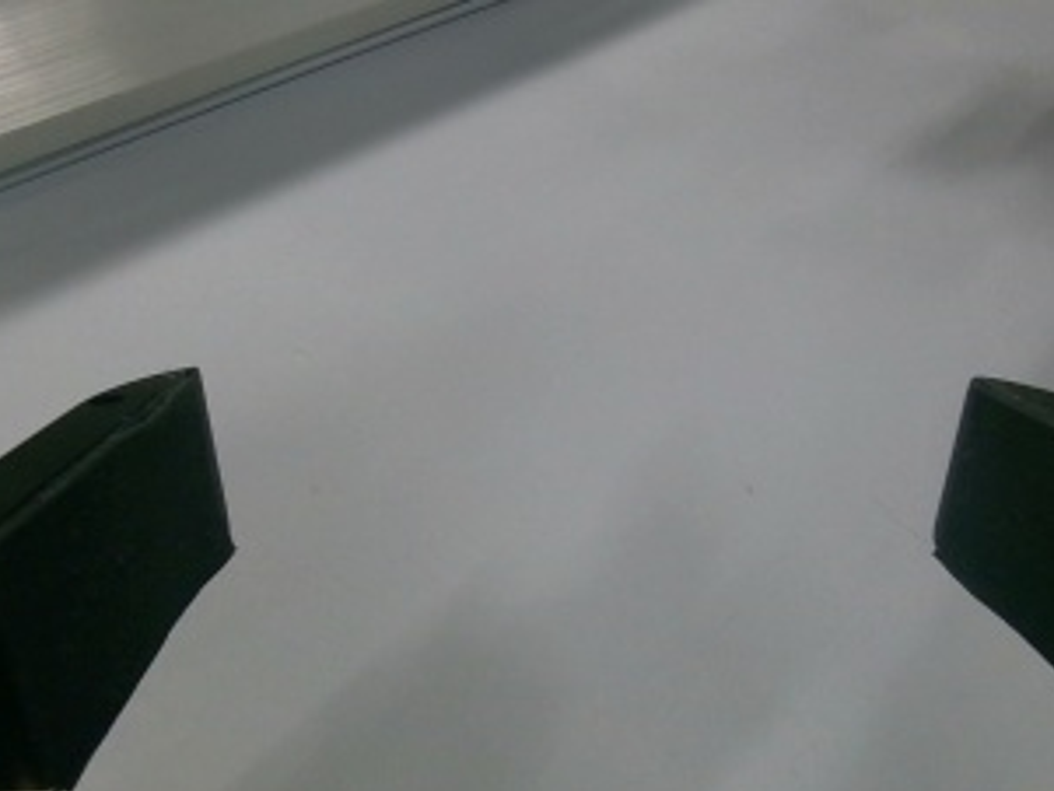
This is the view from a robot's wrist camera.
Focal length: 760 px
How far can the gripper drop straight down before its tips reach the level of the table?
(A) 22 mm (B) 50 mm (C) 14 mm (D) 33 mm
B
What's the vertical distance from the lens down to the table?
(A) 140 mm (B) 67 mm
A
